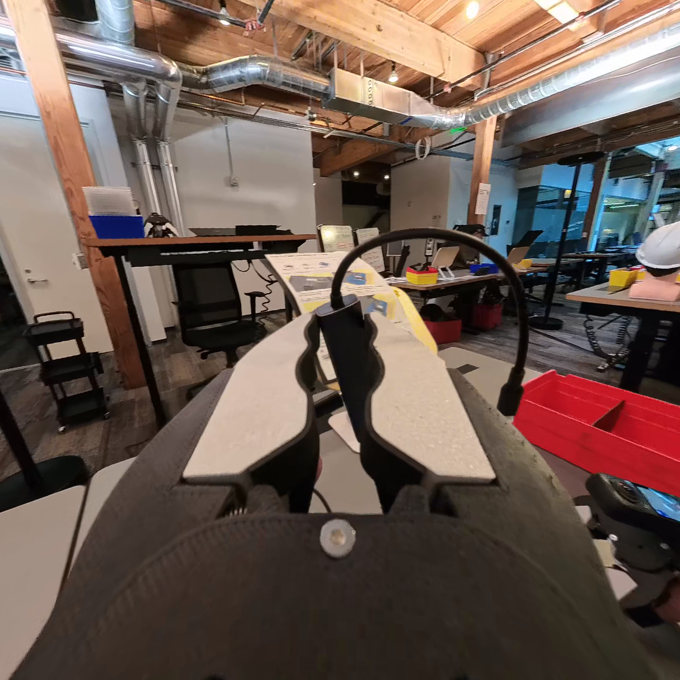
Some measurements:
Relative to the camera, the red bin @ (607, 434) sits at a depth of 1.6 ft.
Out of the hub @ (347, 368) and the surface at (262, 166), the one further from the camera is the surface at (262, 166).
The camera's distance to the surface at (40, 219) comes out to 9.5 ft.
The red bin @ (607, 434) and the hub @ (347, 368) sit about 2.0 ft from each other.
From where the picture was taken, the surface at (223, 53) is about 10.8 ft away.
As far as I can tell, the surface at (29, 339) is 5.7 ft from the camera.
